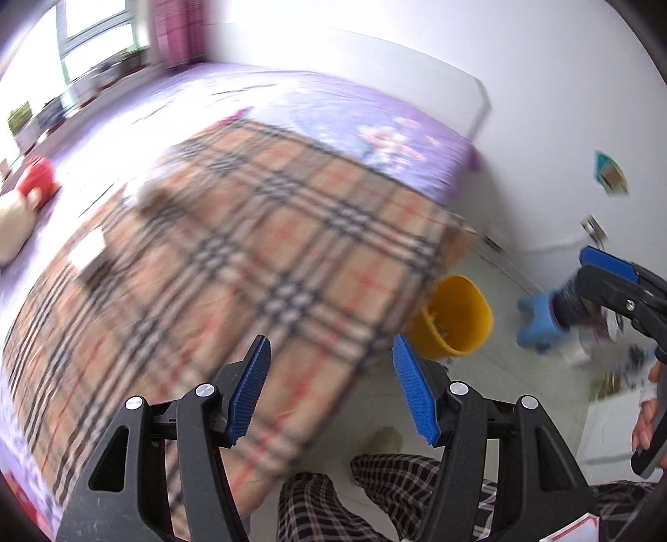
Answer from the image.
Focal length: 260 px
**Question:** Measured from the camera, is the spot at pixel (437,270) farther than the spot at pixel (178,321)?
**Answer:** Yes

**Question:** Find the depth of the spot at pixel (290,413).
**Answer:** Depth: 15.5 centimetres.

**Question:** what is distance of the spot at pixel (170,149) to the camera
**Answer:** It's about 29.7 centimetres away.

**Question:** Depth of the spot at pixel (371,317) from the viewer?
**Answer:** I'd say 19.5 centimetres.

**Question:** What's the distance to the spot at pixel (263,131) from the camera position?
**Answer:** About 31.9 centimetres from the camera.

**Question:** What's the straight distance from the spot at pixel (170,149) over to the spot at pixel (178,321)?
**Answer:** They're about 28.2 centimetres apart.

**Question:** How far from the camera would you say the spot at pixel (153,412) is?
**Answer:** I'd estimate 6.2 centimetres.

